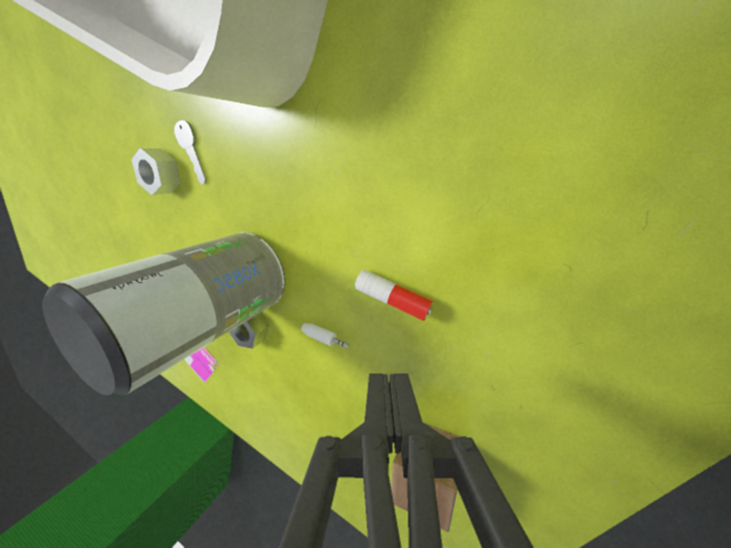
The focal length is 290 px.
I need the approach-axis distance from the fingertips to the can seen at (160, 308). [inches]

1.2 inches

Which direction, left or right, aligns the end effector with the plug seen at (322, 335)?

left

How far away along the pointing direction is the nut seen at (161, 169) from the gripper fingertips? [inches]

5.8 inches

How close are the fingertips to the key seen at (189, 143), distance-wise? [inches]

9.2 inches

